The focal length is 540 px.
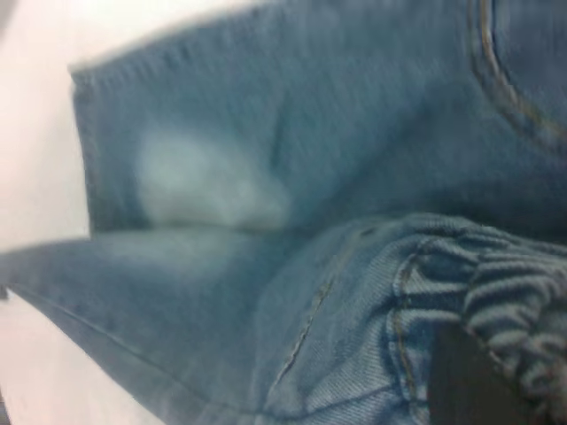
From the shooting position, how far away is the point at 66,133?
47.3cm

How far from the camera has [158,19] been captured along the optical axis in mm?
358

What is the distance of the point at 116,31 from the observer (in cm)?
39.3

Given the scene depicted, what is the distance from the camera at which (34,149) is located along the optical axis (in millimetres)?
523

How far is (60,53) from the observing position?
0.456m

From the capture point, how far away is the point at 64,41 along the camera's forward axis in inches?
17.64

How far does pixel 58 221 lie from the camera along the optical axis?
51.4 centimetres
